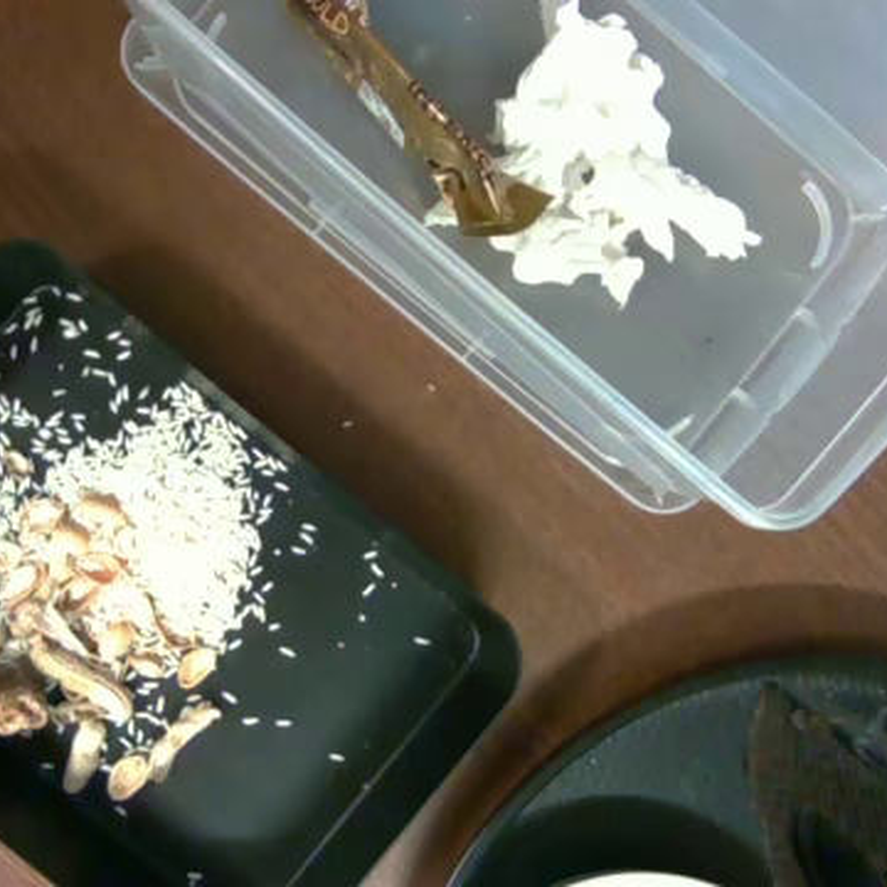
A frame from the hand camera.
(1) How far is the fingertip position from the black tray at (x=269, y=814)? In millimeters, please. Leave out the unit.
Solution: 283
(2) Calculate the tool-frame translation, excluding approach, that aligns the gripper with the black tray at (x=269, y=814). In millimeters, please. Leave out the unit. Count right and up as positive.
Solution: [-42, -223]
